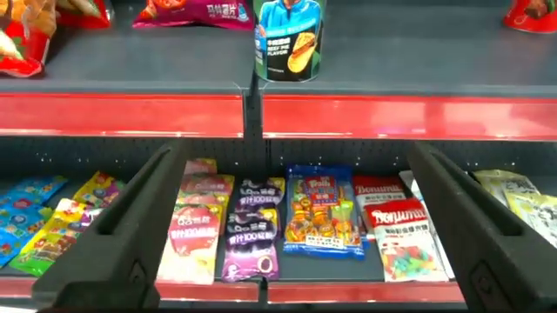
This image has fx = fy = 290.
Pixel <468, 205> closer than pixel <276, 270>? (Y/N) Y.
Camera-to-pixel <278, 84> range? No need to be exact. Tell me briefly. Looks like 26 centimeters.
I want the one farther from the camera, pixel <390, 276> or pixel <406, 107>. Answer in a sentence. Pixel <390, 276> is further away.
